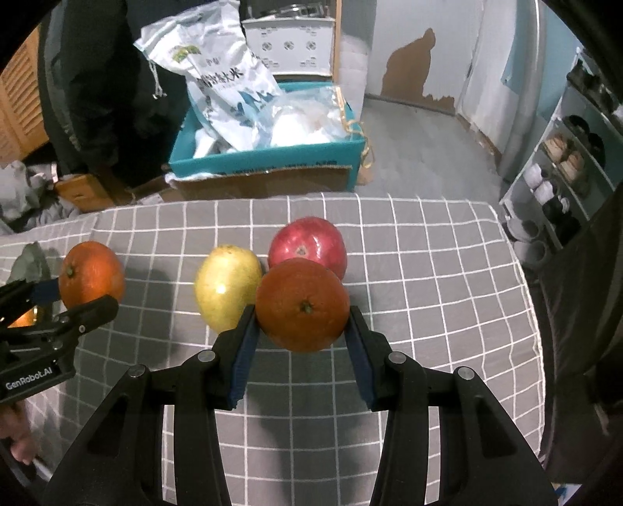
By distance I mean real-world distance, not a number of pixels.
Distance (the spot at (116, 142), the spot at (292, 146)): 44.2 centimeters.
distance camera to the spot at (410, 443): 3.9 centimeters.
distance camera to the spot at (292, 146): 36.5 centimeters.
viewer distance to the spot at (271, 289): 10.2 centimeters.
the spot at (453, 351) z distance from camera: 19.4 centimeters.
